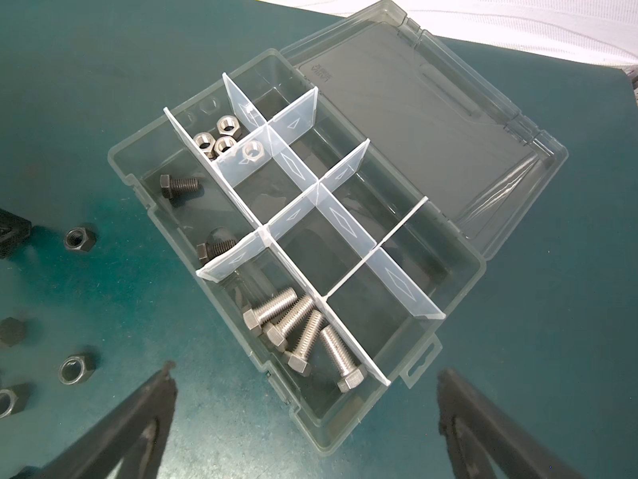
Kindly provide the distance between the point at (x=209, y=302) and the point at (x=159, y=165). [meters]
=> 0.153
Using depth, how far is the point at (x=388, y=344) from the point at (x=215, y=171)? [meters]
=> 0.222
0.15 m — is the point at (x=378, y=339) closer than that to the camera?
=> No.
Please tell me the depth of the point at (x=388, y=344) as seen from the camera. [meters]
=> 0.262
Depth to the point at (x=209, y=302), please. [meters]
=> 0.255
